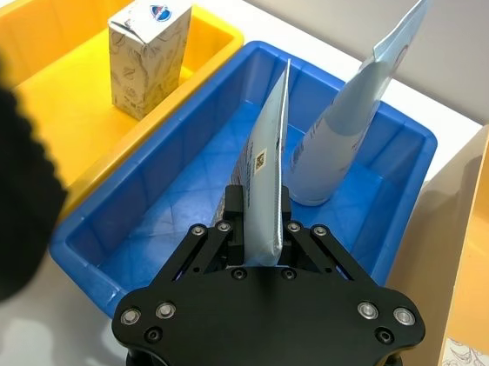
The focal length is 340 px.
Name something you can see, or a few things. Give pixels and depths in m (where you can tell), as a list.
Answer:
- blue bin (172, 213): 0.268 m
- white tube (266, 183)
- blue-grey tube (350, 117)

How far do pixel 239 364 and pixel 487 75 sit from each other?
0.380 meters

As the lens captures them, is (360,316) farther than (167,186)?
No

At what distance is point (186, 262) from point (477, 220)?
0.283m

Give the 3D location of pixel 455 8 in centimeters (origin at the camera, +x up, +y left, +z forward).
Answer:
(16.5, -19.9, 32.1)

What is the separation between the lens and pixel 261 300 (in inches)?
4.66

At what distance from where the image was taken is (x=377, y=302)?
0.119 meters

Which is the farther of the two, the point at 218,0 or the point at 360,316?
the point at 218,0

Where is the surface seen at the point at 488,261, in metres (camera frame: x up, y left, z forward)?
(-0.066, -0.205, 0.293)

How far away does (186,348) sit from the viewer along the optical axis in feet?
0.350

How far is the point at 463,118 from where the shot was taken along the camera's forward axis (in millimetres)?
380

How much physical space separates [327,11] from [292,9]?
1.79 inches

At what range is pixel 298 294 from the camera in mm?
120

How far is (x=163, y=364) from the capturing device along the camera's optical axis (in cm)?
10.8

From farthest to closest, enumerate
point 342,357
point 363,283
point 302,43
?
point 302,43, point 363,283, point 342,357

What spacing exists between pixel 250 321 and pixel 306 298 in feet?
0.069

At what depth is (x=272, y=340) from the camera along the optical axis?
10.7 cm

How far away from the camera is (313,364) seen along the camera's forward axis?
0.102 metres
